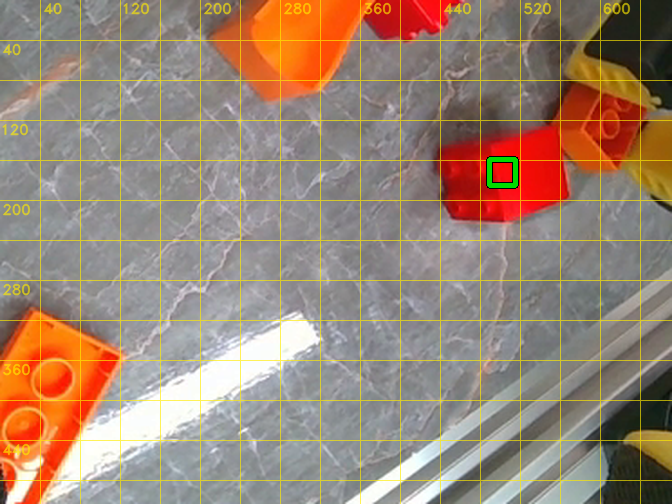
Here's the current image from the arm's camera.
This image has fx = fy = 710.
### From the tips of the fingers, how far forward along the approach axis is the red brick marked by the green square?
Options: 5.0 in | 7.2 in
7.2 in

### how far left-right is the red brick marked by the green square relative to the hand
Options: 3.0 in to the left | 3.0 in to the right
3.0 in to the right

